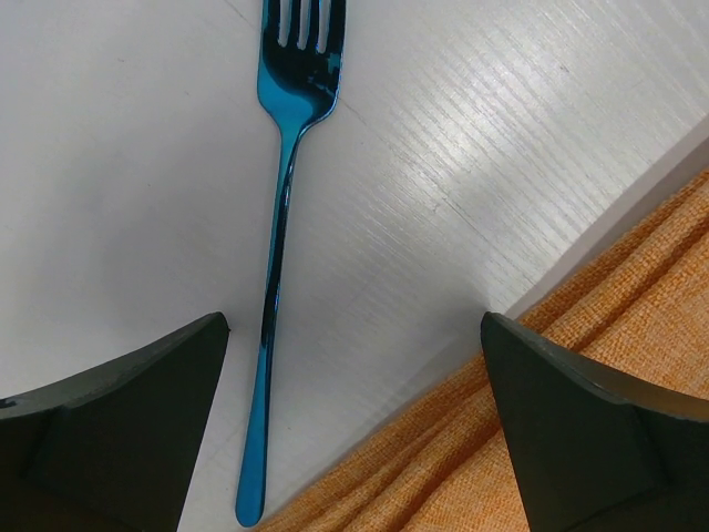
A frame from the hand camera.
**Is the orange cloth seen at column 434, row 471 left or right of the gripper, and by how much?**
right: 29 mm

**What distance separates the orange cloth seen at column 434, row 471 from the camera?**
~154 mm

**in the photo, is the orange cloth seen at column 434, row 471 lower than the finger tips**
yes

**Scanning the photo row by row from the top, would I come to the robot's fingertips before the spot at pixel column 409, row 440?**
yes

